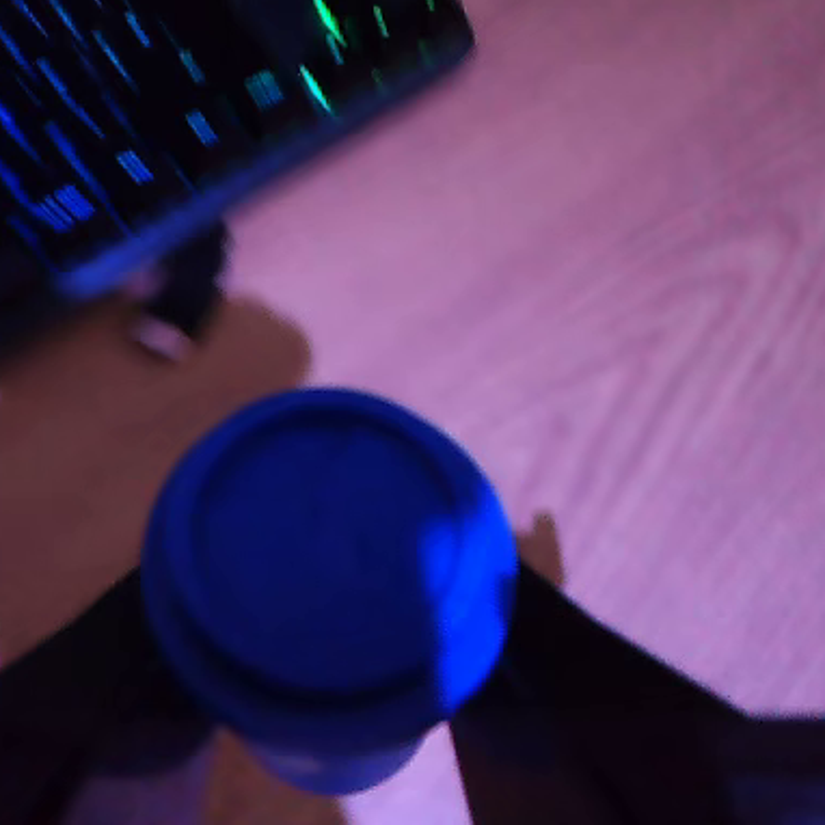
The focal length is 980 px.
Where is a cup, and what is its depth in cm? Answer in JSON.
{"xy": [329, 566], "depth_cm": 7.6}
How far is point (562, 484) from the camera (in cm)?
29.0
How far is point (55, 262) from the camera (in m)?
0.288
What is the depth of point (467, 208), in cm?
33.3
